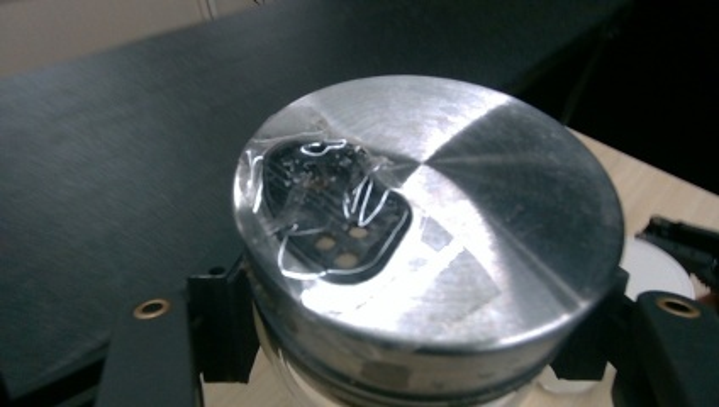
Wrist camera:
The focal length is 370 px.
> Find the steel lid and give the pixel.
<433, 211>
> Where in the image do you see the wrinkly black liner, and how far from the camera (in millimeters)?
I'd need a view that shows the wrinkly black liner, and this one doesn't.
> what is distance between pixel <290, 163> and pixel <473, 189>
41 mm
